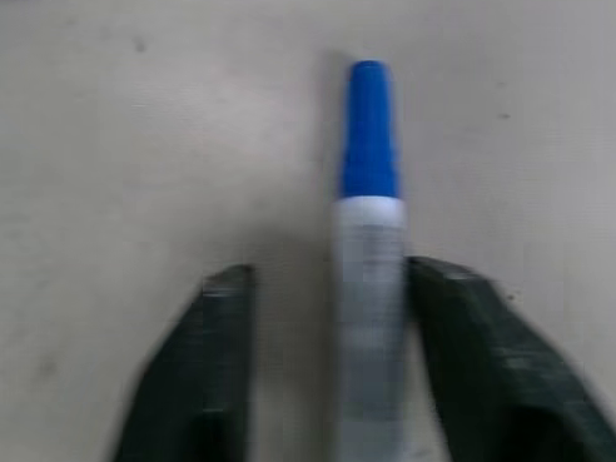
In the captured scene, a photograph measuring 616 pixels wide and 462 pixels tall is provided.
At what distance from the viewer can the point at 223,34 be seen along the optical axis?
5.56 inches

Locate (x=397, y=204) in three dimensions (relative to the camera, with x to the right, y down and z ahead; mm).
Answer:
(20, -6, 113)

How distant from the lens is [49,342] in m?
0.120

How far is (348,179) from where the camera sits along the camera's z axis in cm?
11.6

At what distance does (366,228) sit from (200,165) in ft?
0.169

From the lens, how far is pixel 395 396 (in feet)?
0.328

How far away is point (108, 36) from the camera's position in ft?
0.461

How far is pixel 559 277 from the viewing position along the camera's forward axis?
0.128m

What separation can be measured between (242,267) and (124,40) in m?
0.079

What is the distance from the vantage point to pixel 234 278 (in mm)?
99

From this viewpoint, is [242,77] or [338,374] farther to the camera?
[242,77]

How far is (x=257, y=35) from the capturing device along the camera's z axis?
0.463 feet

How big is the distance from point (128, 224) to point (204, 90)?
4.3 centimetres

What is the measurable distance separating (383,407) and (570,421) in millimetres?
39

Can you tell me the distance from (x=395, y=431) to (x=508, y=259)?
0.054 metres

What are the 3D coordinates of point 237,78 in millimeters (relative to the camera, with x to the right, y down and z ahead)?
(-20, -43, 139)

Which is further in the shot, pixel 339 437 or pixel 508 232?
pixel 508 232

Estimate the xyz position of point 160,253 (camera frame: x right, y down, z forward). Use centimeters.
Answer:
(-3.8, 0.6, 12.7)

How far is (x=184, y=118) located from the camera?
0.447 ft
